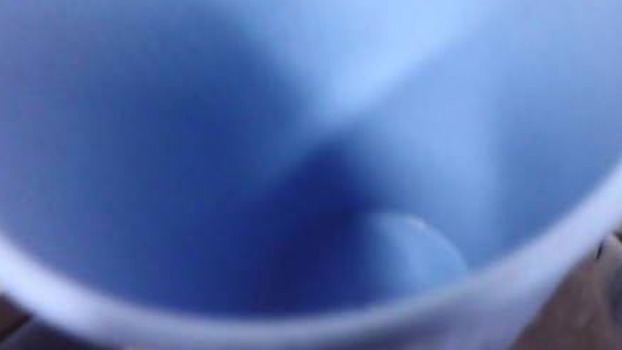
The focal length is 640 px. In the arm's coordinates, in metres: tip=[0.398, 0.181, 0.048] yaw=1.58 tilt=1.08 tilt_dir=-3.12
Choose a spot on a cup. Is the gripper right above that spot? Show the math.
Cup: at (336, 63)
Spot straight below the gripper: (376, 290)
Gap right in the picture ≈ -0.007 m
Gap up in the picture ≈ 0.023 m
Picture right, in the arm's axes = (cos(yaw), sin(yaw)) = (cos(1.58), sin(1.58)) = (-0.009, 1.000)
Picture up, in the arm's axes = (-sin(yaw), cos(yaw)) = (-1.000, -0.009)
Move = gap right * picture right + gap up * picture up = -0.007 * (-0.009, 1.000) + 0.023 * (-1.000, -0.009) = (-0.023, -0.007) m
Target = tip + move = (0.398, 0.181) + (-0.023, -0.007) = (0.375, 0.174) m
Length of the move = sqrt((-0.023)^2 + (-0.007)^2) = 0.024 m
Lined up (within 0.02 m)? 0.024 >= 0.02, so no
